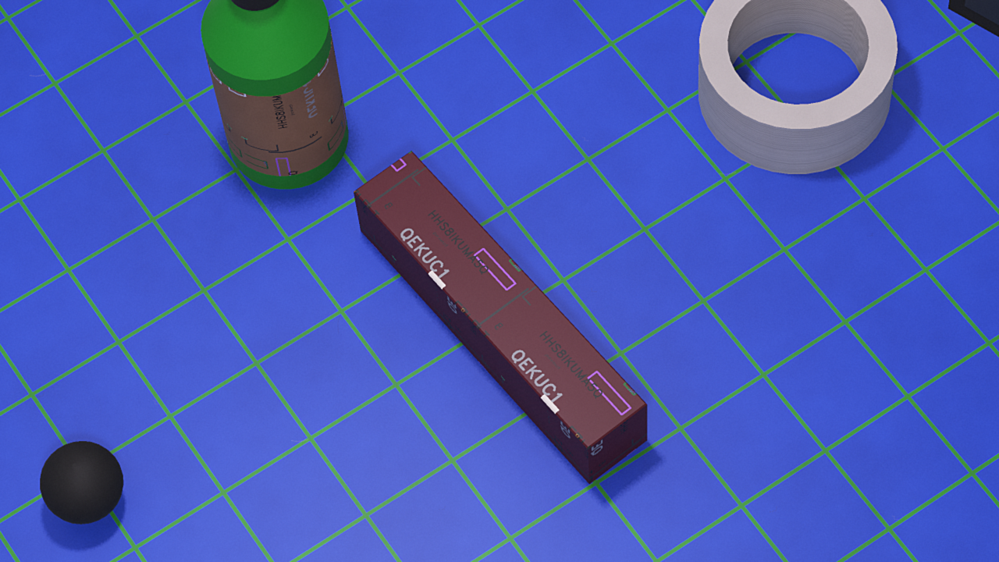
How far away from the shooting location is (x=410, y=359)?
1564 millimetres

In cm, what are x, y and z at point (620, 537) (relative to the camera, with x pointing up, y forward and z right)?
(-13.1, 151.1, 6.2)

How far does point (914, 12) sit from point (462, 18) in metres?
0.25

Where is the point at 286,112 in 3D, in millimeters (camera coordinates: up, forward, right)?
(88, 1547, -112)

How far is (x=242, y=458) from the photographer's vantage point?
1542 mm

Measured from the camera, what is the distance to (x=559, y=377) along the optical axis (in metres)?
1.50

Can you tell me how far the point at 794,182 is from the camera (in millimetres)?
1604

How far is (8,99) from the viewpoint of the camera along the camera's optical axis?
1652mm

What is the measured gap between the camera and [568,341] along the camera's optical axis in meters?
1.51

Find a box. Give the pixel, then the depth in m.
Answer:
(502, 317), 1.523 m

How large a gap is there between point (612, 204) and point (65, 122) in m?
0.31

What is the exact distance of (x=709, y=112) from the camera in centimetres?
160.7

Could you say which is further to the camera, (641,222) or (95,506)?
(641,222)

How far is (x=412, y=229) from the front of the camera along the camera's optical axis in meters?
1.55

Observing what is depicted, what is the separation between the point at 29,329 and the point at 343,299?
17.0 centimetres

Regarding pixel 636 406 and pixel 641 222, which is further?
pixel 641 222

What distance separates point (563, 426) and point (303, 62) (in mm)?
230
